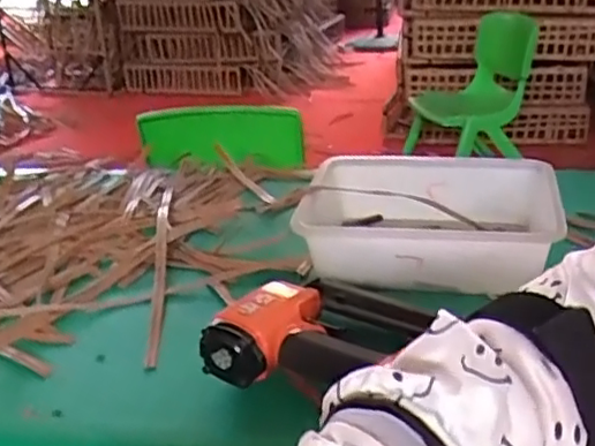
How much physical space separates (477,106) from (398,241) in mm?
1575

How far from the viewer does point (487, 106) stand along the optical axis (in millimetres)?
2179

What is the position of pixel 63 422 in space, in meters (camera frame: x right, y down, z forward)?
(-0.195, 0.168, 0.598)

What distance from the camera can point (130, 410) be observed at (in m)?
0.60

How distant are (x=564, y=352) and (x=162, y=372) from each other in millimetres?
461

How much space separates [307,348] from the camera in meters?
0.58

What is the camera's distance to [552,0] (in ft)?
6.68

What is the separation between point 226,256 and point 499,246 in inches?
12.90

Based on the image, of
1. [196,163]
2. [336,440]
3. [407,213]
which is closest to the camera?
[336,440]

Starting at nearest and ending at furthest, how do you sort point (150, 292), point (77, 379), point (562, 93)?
point (77, 379), point (150, 292), point (562, 93)

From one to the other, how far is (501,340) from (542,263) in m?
0.46

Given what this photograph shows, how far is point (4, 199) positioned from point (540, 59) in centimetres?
166.8

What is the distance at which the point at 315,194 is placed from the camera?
80.6cm

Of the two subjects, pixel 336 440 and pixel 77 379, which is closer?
pixel 336 440

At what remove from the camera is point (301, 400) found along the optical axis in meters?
0.58

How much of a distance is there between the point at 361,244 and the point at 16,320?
362mm

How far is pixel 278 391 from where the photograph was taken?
588 millimetres

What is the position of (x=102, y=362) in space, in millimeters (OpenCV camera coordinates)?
(-184, 132, 675)

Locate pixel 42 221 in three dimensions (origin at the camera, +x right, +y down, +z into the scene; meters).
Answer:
(-0.335, -0.001, 0.950)

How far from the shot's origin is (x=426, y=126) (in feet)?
7.52

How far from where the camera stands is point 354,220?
2.976 feet

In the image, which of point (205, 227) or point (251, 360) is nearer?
point (251, 360)

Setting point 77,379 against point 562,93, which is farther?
point 562,93
